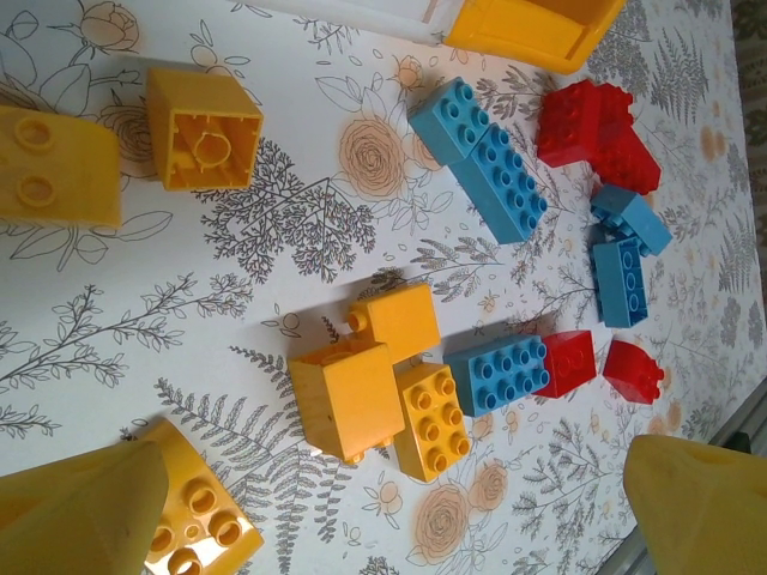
Verify: TCP axis passes within 0.03 m of the loose yellow-orange lego bricks located at [385, 382]. Answer in JSON.
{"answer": false}
Does the TCP fall short of the loose yellow-orange lego bricks located at [385, 382] after 0.04 m along its heading? Answer in JSON.
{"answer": true}
